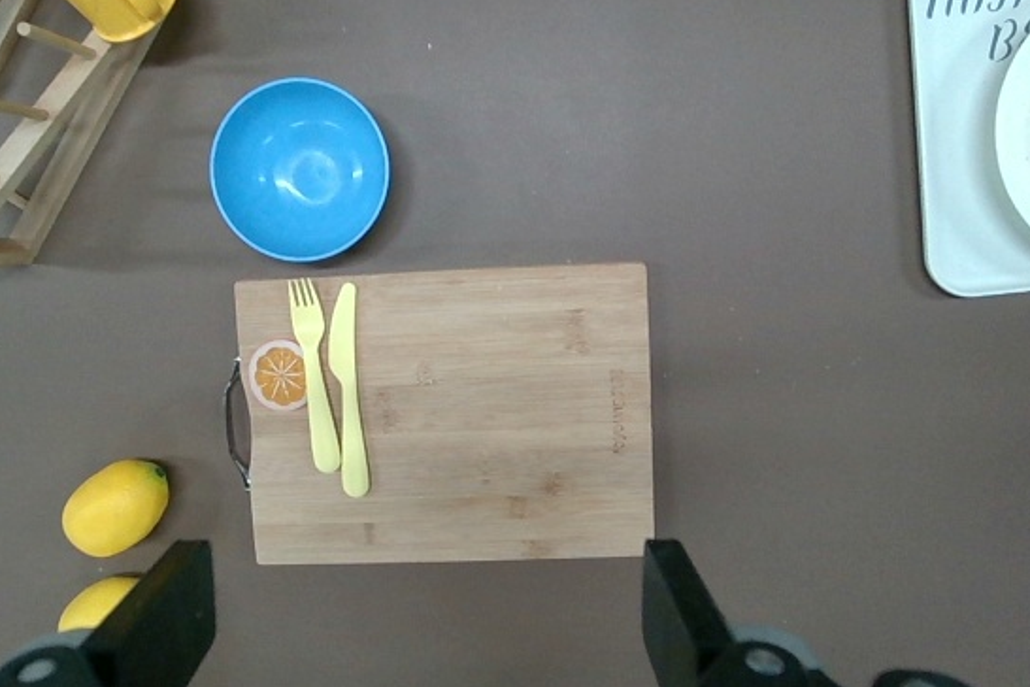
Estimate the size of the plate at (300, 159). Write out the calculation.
Physical span ~ 13.5 cm
Opposite edges: (235, 105), (363, 233)
Span in the image = sqrt((363 - 235)**2 + (233 - 105)**2) = 181 px
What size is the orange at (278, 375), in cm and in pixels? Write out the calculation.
Physical span ~ 5.7 cm
Opposite edges: (278, 340), (278, 410)
Span in the image = 410 - 340 = 70 px
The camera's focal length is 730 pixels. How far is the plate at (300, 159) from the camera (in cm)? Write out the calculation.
Distance = focal length * physical span / span in the image = 730 * 13.5 / 181 = 54.4 cm
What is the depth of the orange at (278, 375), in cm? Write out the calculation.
Distance = focal length * physical span / span in the image = 730 * 5.7 / 70 = 59.4 cm
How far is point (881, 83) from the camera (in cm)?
56.2
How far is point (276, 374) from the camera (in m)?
0.59
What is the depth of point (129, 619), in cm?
11.7
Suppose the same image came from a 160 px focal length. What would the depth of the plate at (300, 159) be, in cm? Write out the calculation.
Distance = focal length * physical span / span in the image = 160 * 13.5 / 181 = 11.9 cm
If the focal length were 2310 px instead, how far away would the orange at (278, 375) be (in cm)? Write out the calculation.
Distance = focal length * physical span / span in the image = 2310 * 5.7 / 70 = 188.1 cm
